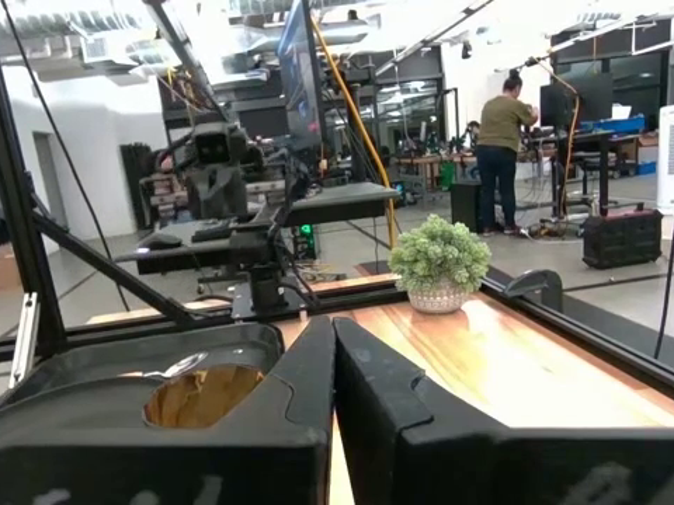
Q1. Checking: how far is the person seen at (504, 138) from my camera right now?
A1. 12.5ft

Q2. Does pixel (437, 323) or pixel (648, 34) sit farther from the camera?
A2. Pixel (648, 34)

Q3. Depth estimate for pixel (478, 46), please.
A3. 16.5ft

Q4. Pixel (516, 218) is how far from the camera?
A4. 13.7ft

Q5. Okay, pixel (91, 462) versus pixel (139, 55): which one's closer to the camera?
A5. Pixel (91, 462)

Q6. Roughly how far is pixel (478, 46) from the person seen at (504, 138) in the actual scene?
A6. 5.8ft

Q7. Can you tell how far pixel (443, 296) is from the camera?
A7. 2.2ft

